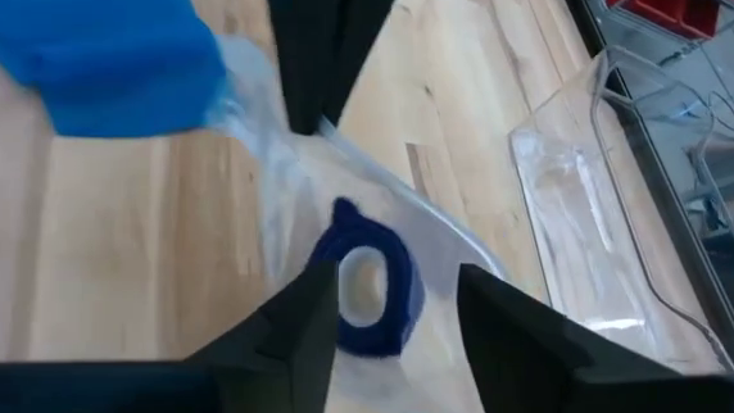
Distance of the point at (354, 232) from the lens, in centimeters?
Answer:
~12.7cm.
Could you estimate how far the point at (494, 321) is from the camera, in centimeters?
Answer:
~8.1cm.
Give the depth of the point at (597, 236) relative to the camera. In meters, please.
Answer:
~0.407m.
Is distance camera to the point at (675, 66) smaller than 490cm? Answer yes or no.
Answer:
Yes.
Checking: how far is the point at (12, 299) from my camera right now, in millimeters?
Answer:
~172mm.
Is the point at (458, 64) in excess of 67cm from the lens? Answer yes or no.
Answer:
No.
